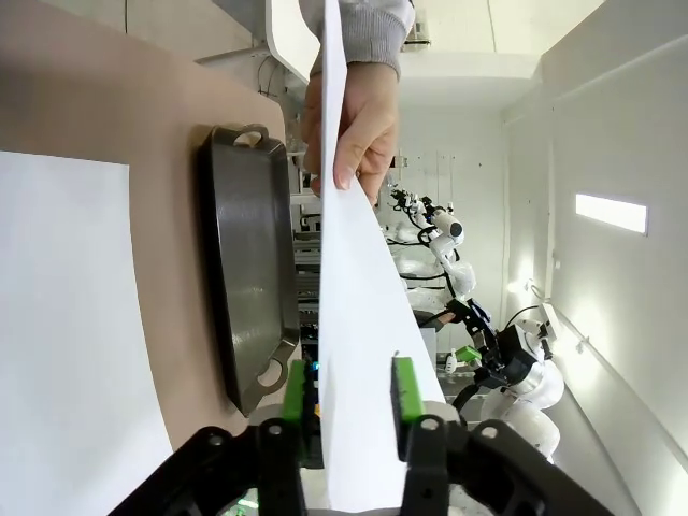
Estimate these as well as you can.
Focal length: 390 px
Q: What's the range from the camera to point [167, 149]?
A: 372 mm
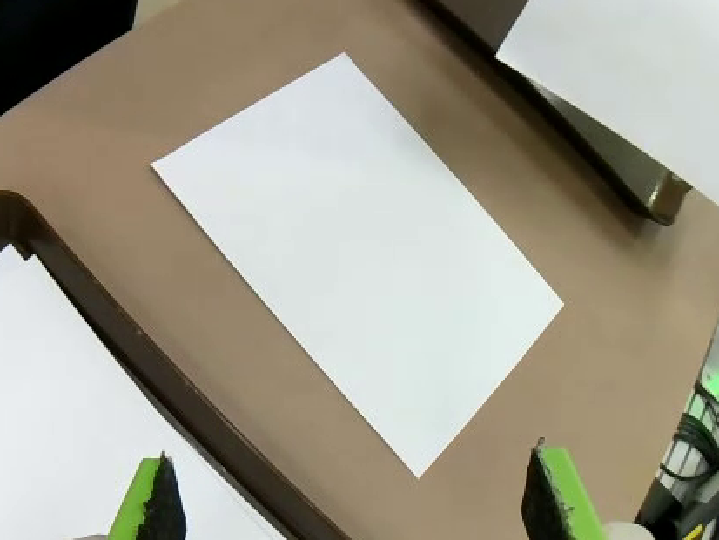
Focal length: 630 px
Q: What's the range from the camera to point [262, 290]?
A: 435 mm
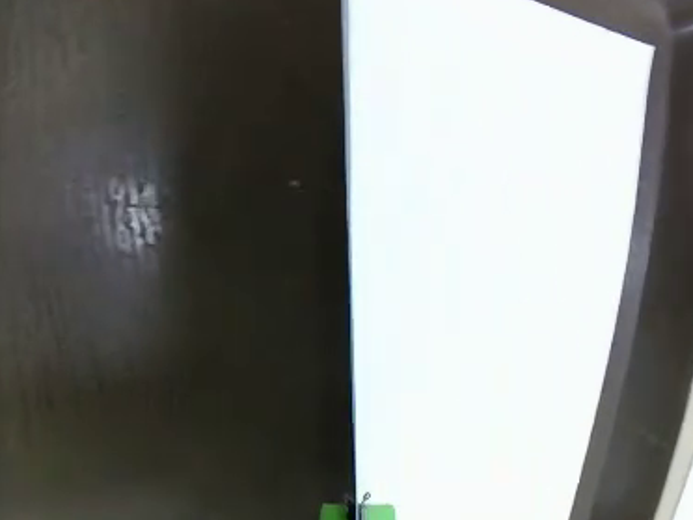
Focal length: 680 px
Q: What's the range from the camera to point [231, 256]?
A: 184 mm
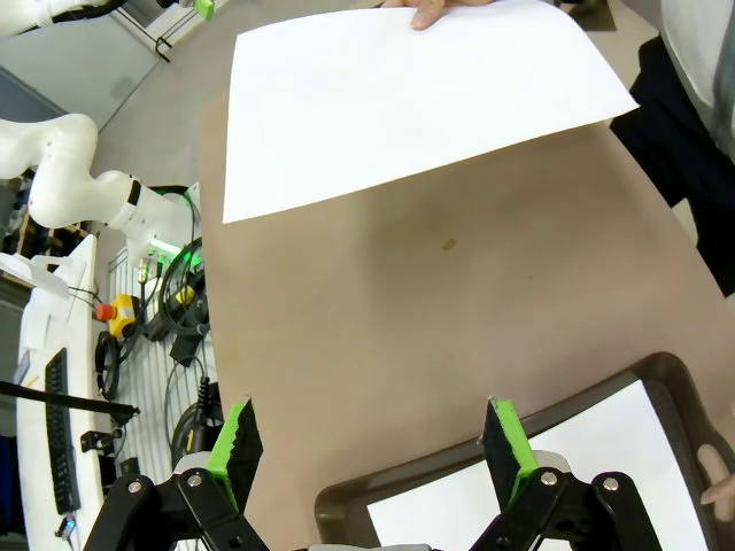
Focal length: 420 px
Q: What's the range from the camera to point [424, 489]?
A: 374 mm
